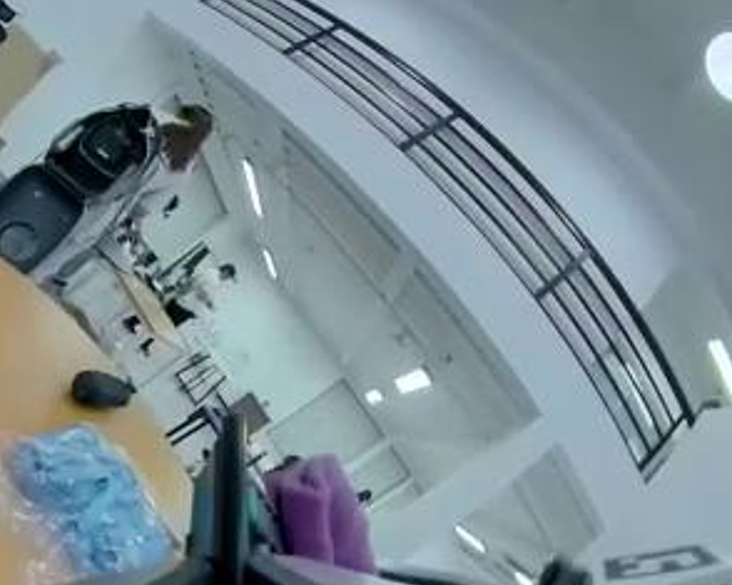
Query: Based on this photo, what's the distance between the spot at (494, 399) and the spot at (18, 290) in centimetres? Answer in JSON.
Result: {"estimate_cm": 340}
Query: Compute the depth of the spot at (354, 454) in camera coordinates. [centimetres] Answer in JSON.
Result: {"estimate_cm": 444}
Query: Which is at less depth: the spot at (292, 143) or the spot at (18, 290)? Answer in JSON.
Result: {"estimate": "spot at (18, 290)"}
Query: Measured from the camera, is the spot at (342, 402) farther than the spot at (80, 367)? Answer in JSON.
Result: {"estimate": true}
Query: the spot at (494, 399) or the spot at (334, 362) nearer to camera
Answer in JSON.
Result: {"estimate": "spot at (494, 399)"}
Query: The spot at (334, 362) is how far from the spot at (80, 367) in centimetres? Answer in JSON.
Result: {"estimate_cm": 412}
